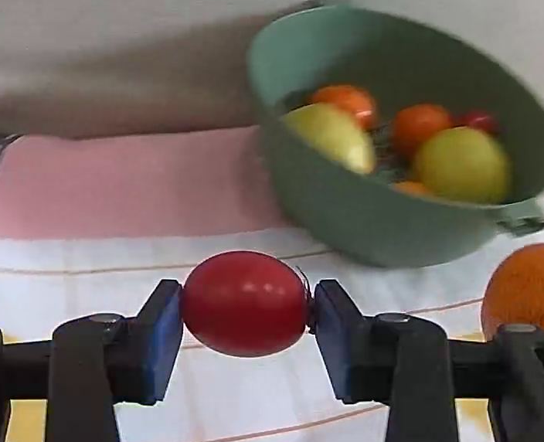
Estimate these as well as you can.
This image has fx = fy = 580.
The distance between the lens and the surface at x=79, y=218 is 0.304 metres.
distance from the surface at x=149, y=158 to the surface at x=79, y=218 is roughly 0.071 metres
The 3D distance between the surface at x=127, y=348 and the surface at x=5, y=22 comes to 0.304 metres.
Weighing the surface at x=127, y=348 against the surface at x=395, y=192 for camera distance, the nearer is the surface at x=127, y=348.
The z-distance from the camera to the surface at x=5, y=22 is 0.322 metres.
The distance between the camera and the surface at x=348, y=192 comes out to 0.270 metres.
The surface at x=149, y=158 lies at roughly 0.356 metres from the camera.
The surface at x=383, y=299 and the surface at x=348, y=192 are 0.072 metres apart.
